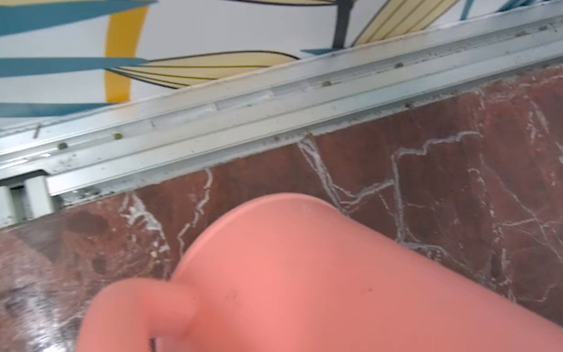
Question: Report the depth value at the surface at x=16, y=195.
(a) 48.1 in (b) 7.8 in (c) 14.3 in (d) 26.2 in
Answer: (b) 7.8 in

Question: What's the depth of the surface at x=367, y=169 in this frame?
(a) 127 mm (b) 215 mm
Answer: (b) 215 mm

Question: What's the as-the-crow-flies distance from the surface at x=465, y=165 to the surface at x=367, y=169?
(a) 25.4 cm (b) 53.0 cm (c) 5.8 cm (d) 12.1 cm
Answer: (c) 5.8 cm

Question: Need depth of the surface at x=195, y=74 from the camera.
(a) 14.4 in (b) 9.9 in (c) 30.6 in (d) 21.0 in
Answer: (b) 9.9 in

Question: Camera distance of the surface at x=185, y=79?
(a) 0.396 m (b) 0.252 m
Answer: (b) 0.252 m

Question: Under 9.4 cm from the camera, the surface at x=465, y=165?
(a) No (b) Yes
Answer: (a) No

